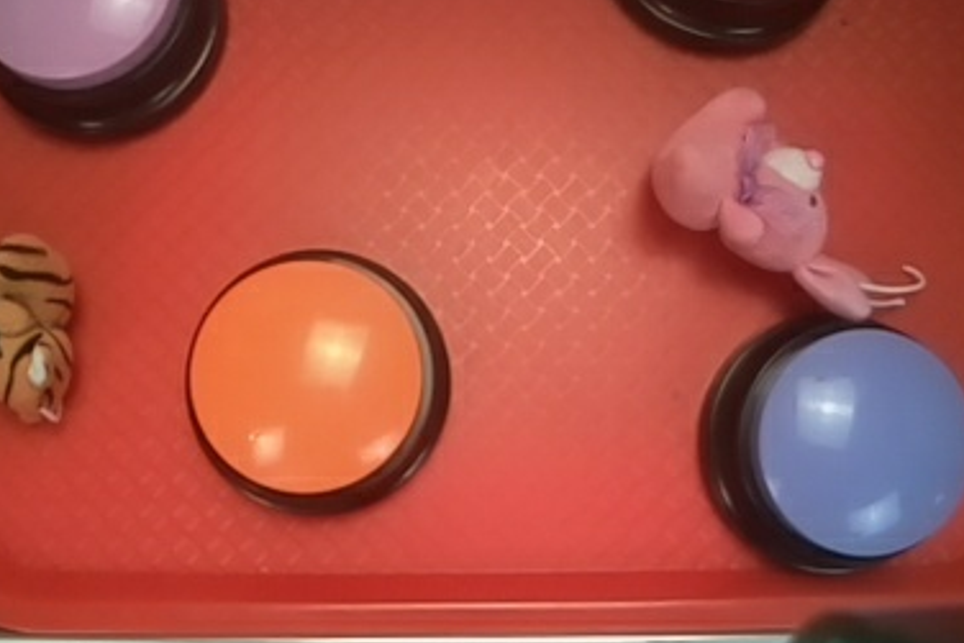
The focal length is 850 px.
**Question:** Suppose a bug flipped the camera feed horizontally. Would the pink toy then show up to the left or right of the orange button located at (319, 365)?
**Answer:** left

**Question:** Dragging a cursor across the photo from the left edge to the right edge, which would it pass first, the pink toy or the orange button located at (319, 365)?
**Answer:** the orange button

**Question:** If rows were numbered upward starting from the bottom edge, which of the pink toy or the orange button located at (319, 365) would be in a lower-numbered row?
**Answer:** the orange button

